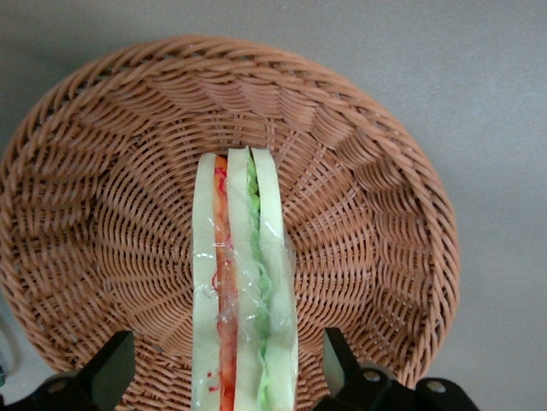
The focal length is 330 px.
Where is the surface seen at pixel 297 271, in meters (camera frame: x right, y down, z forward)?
(0.015, 0.045, 0.241)

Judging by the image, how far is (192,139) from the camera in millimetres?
221

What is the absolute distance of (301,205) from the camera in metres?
0.225

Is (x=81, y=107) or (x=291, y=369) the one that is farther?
(x=81, y=107)

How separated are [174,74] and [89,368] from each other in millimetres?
140

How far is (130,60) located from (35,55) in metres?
0.103

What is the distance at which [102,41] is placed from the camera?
21.3 centimetres

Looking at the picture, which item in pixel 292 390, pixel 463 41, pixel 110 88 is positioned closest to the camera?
pixel 292 390

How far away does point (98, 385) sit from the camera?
112 mm

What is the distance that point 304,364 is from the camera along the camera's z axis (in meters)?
0.274

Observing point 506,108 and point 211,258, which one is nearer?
point 211,258

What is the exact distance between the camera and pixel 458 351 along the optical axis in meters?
0.278

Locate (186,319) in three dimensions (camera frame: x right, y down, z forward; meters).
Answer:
(-0.072, 0.089, 0.269)

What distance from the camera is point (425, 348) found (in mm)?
211

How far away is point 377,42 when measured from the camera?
0.201 metres

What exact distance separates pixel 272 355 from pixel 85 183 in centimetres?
17.3

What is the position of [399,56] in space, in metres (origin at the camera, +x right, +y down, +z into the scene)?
(0.076, -0.094, 0.203)

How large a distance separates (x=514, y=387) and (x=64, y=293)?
377 mm

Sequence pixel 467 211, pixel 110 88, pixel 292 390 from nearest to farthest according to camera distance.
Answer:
pixel 292 390
pixel 110 88
pixel 467 211

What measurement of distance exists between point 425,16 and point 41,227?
0.910 feet

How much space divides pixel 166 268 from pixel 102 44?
160mm

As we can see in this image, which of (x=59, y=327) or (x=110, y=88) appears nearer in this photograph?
(x=110, y=88)

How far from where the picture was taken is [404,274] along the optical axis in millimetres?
218
